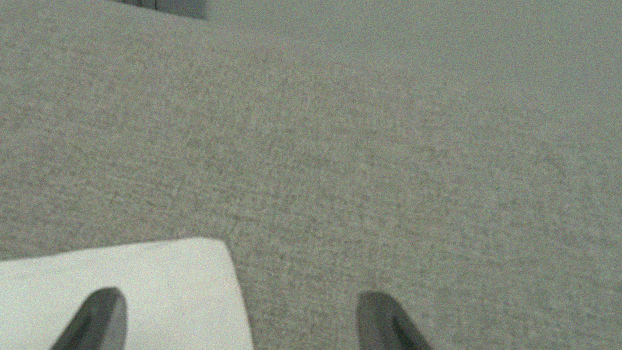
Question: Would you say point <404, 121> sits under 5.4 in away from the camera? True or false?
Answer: False

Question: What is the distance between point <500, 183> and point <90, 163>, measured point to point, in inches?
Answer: approx 5.0 in

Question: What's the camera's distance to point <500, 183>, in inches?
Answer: Point <500, 183> sits about 7.7 in away.

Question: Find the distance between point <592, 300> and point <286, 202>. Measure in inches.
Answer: Somewhere around 3.5 in.

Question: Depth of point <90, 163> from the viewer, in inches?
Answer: Looks like 6.7 in.

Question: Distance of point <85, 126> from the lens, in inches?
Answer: Around 7.2 in.

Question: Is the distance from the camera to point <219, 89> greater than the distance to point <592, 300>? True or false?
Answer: True

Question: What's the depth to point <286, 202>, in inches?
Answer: I'd say 6.8 in.

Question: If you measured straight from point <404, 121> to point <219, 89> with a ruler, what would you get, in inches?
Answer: roughly 2.5 in

